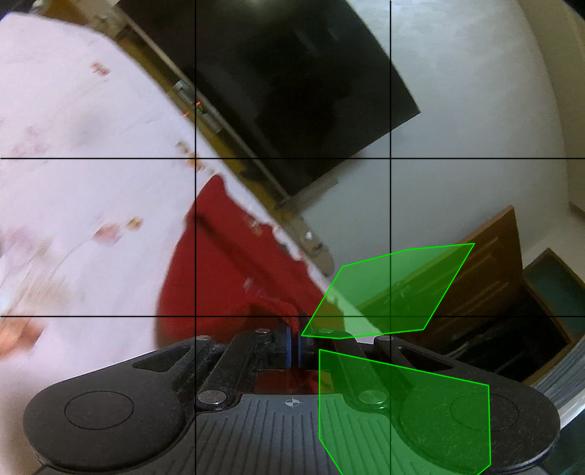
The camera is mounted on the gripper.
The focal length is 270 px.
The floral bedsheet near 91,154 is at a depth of 21cm.
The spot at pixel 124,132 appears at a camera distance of 27cm.
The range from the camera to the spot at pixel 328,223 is 154cm.
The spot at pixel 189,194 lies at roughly 36cm from the camera.
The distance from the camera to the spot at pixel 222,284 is 31cm.
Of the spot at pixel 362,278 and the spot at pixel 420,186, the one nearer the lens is the spot at pixel 420,186.
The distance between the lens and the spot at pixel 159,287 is 22cm.
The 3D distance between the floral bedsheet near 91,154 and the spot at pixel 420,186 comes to 158cm.
